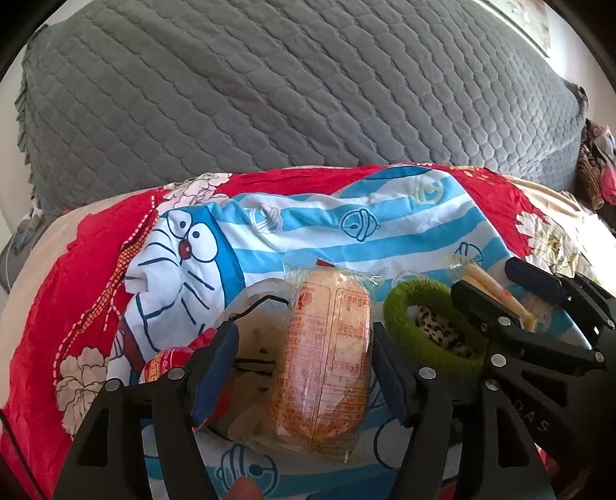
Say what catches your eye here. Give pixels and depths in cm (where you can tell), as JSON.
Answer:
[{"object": "clear plastic wrapper", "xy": [254, 331]}, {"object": "small red packet", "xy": [166, 362], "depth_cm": 9.8}, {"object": "grey quilted cover", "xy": [308, 96], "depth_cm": 33.3}, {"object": "green fuzzy ring", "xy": [427, 327]}, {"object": "orange-printed snack pack", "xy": [323, 365], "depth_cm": 9.2}, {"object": "blue-striped cartoon cloth", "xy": [308, 231], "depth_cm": 21.0}]

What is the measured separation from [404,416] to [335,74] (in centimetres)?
45.6

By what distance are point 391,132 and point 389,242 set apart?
30.7cm

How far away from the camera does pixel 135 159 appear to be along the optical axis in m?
0.33

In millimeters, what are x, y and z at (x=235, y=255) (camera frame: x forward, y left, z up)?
(203, 61, 7)

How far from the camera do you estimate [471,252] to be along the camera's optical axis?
18.1 centimetres

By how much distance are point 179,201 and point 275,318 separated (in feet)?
0.78

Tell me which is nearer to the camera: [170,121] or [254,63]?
[254,63]

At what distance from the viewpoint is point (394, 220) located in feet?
0.66

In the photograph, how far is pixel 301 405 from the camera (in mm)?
84

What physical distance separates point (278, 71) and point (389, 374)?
43.0 centimetres

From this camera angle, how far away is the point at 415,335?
0.385ft

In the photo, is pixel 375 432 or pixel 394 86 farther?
pixel 394 86

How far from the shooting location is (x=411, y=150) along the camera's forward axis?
41.1 centimetres

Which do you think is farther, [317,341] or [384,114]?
[384,114]

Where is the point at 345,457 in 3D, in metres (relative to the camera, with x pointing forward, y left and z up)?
(0.079, -0.018, -0.087)

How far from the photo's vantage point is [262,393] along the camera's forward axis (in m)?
0.11

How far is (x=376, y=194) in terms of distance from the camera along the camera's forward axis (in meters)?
0.21
